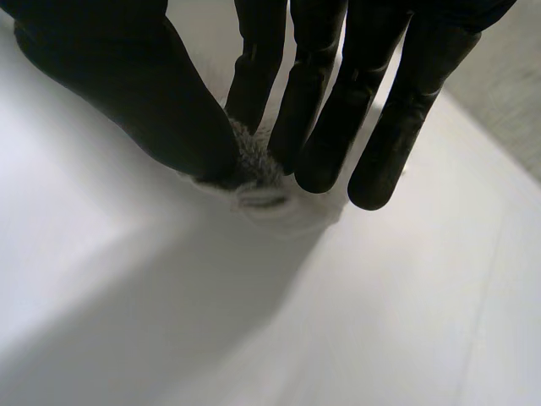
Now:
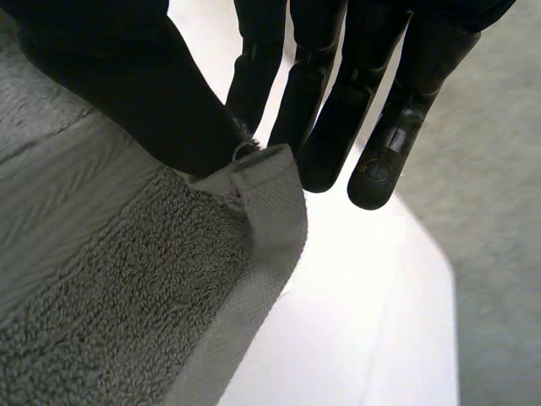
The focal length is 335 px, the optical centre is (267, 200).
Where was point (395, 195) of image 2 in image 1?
[498, 150]
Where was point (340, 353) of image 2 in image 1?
[459, 273]
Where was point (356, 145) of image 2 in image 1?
[454, 105]
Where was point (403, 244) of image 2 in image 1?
[510, 194]
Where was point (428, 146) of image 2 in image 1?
[535, 96]
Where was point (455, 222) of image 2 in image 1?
out of view
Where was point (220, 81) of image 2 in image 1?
hidden
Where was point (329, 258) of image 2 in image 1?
[442, 203]
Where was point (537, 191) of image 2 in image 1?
out of view
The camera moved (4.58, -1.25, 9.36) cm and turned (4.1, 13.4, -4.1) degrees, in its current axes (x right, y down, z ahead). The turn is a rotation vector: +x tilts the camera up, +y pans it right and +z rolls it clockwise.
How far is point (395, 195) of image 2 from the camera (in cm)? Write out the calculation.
In image 1: (498, 150)
Lens distortion: small
Without the rotation = (498, 150) rotated by (-4.1, -13.4, 4.1) degrees = (398, 191)
Shift in y = 191 - 195 = -4 px, too small to triangulate
Estimated depth ≈ 59.7 cm
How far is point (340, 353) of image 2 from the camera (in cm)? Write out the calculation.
In image 1: (459, 273)
Lens distortion: small
Without the rotation = (459, 273) rotated by (-4.1, -13.4, 4.1) degrees = (362, 300)
Shift in y = 300 - 353 = -53 px
Pixels from centre = 300 - 200 = 100 px
Depth = (focal length × move down - pixels from centre × move ahead) / shift = (335 × (-1.25) - 100 × 9.36) / (-53) = (-418.75 - 936) / (-53) = -1354.75 / (-53) = 25.6 cm
